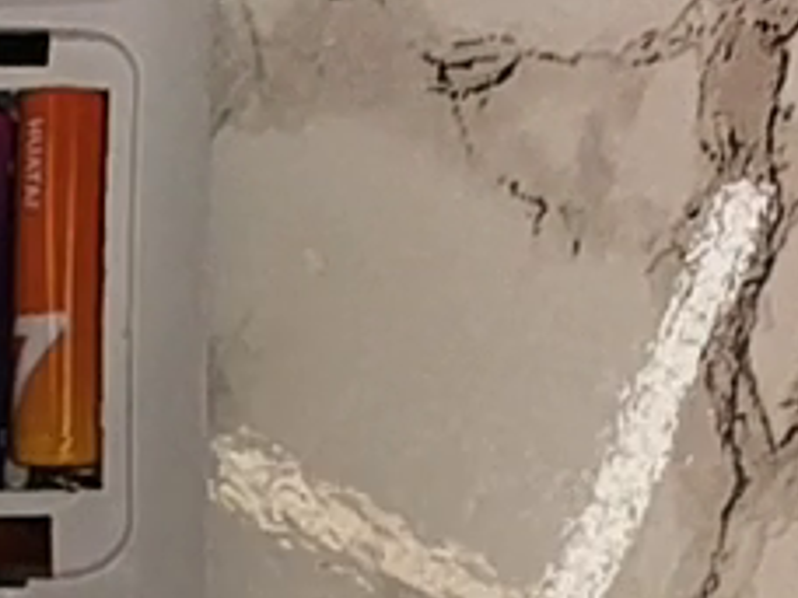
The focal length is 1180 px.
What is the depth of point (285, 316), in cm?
15.1
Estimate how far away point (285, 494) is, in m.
0.150
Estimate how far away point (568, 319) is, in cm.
15.9
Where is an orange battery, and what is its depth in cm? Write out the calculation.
Pixel: (61, 120)
Edge pixels: (55, 467), (62, 89)
Size in pixels = sqrt((62 - 55)**2 + (467 - 89)**2) = 378 px
Actual size ~ 4.2 cm
Depth = focal length * actual size / size in pixels = 1180 * 4.2 / 378 = 13.1 cm
